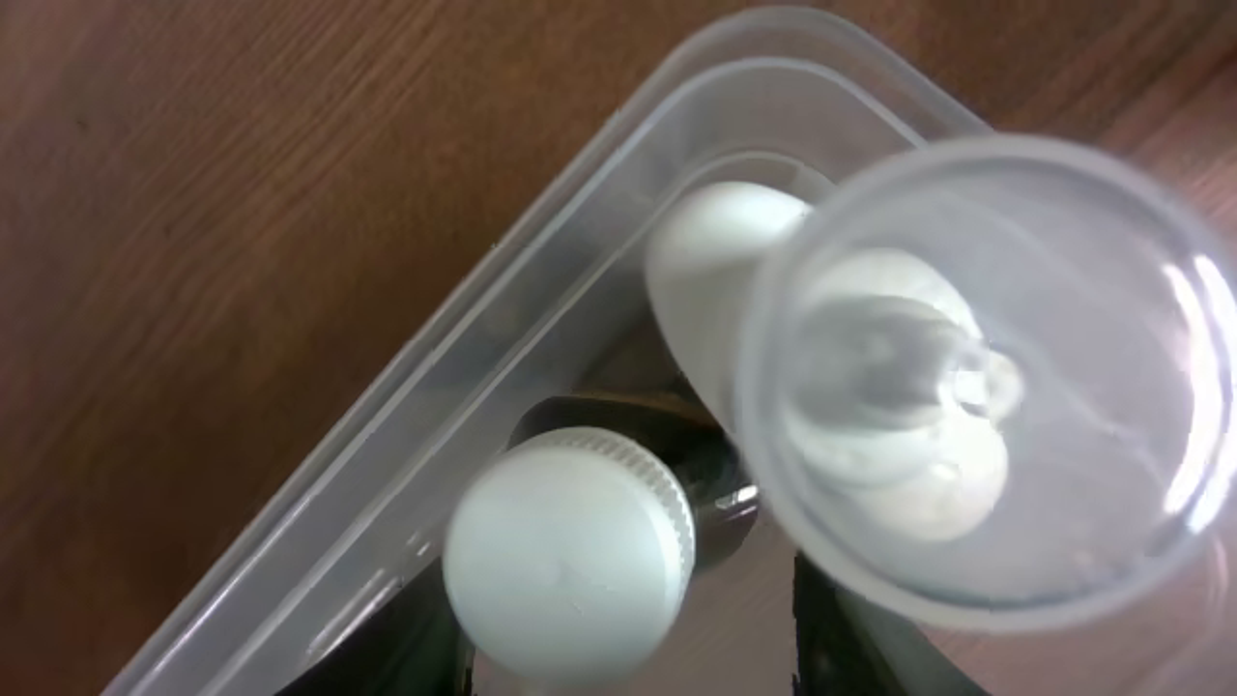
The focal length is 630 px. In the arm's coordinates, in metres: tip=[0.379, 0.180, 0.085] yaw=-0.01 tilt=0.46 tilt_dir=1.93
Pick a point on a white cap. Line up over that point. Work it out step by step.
White cap: at (569, 553)
Going straight down, the gripper lands at: (611, 576)
Error right in the picture ≈ 0.001 m
Error up in the picture ≈ 0.013 m
Picture right, in the arm's axes = (cos(yaw), sin(yaw)) = (cos(-0.01), sin(-0.01)) = (1.000, -0.010)
Picture up, in the arm's axes = (-sin(yaw), cos(yaw)) = (0.010, 1.000)
Move = error right × picture right + error up × picture up = 0.001 × (1.000, -0.010) + 0.013 × (0.010, 1.000) = (0.001, 0.013) m
Target = tip + move = (0.379, 0.180) + (0.001, 0.013) = (0.380, 0.193) m
Length of the move = √(0.001² + 0.013²) = 0.013 m
Lined up to begin with (within 0.02 m)? 0.013 < 0.02, so yes
